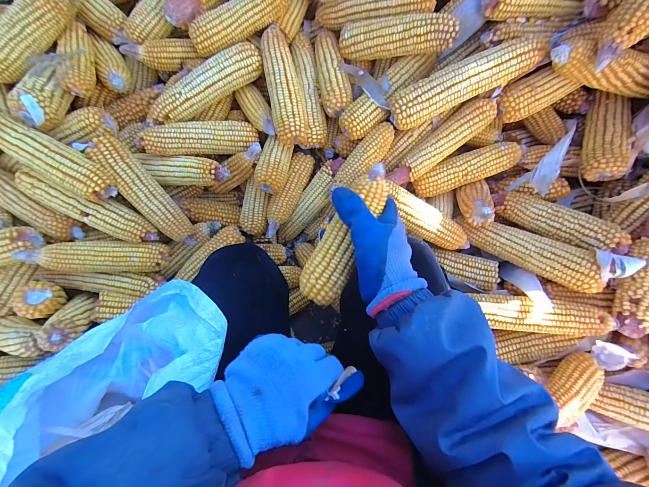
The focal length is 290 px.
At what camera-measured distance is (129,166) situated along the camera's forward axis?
0.45 m

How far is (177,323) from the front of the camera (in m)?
0.40

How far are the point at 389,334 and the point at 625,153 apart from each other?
0.46m

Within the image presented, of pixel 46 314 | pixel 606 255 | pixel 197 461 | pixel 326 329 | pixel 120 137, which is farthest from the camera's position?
pixel 326 329

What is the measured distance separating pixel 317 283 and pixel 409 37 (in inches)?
15.61

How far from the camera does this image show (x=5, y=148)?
0.41 m

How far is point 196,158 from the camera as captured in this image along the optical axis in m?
0.48

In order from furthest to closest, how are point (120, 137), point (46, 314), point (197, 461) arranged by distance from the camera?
1. point (120, 137)
2. point (46, 314)
3. point (197, 461)

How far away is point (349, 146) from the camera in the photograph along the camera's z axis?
1.718 ft

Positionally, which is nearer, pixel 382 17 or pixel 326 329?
pixel 382 17

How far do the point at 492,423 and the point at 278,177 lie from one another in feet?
1.39

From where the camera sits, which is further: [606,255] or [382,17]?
[382,17]

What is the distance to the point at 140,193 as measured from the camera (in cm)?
46.1

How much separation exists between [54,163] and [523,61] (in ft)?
2.24

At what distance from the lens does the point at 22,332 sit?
44.7 centimetres

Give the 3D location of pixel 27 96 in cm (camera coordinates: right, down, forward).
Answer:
(-42.1, -20.8, 40.7)

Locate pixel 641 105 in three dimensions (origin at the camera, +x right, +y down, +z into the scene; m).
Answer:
(0.483, -0.210, 0.438)

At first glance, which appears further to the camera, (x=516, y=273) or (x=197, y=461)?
(x=516, y=273)

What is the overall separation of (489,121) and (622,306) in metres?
0.33

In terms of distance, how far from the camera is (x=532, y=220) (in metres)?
0.46

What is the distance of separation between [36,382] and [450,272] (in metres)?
0.61

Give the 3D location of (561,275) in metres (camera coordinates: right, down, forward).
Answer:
(0.344, 0.046, 0.416)

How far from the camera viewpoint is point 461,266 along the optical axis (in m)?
0.49
